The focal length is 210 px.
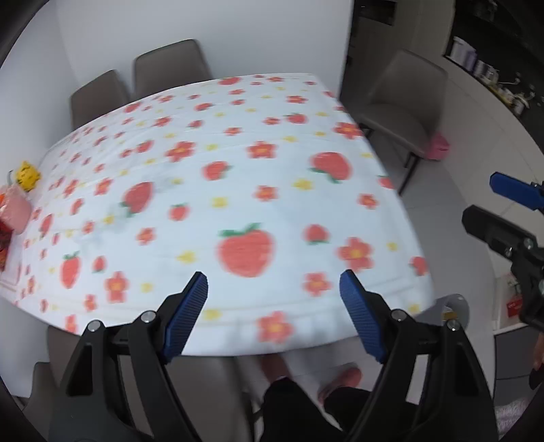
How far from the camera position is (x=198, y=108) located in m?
0.49

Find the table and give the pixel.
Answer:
(238, 170)

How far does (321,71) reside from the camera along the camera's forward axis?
104.2 cm

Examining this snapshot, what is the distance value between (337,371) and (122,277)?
961 millimetres

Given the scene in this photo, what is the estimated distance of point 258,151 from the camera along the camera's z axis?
0.39m

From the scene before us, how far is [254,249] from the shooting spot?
0.947ft

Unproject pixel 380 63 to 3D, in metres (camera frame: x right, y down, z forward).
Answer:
(1.380, -2.002, 1.828)

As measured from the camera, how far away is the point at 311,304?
0.25 m

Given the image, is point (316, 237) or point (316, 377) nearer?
point (316, 237)

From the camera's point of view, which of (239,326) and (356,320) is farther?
(239,326)

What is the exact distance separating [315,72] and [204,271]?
1316 millimetres

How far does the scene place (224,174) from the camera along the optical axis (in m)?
0.36

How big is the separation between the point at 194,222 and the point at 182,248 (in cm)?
4.6

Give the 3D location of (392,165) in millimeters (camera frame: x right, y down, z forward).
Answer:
(929, -430, 1386)

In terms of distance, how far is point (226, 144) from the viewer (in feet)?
1.32

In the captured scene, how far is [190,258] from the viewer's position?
11.06 inches

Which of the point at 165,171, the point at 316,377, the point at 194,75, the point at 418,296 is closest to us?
the point at 418,296

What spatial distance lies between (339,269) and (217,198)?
8.61 inches
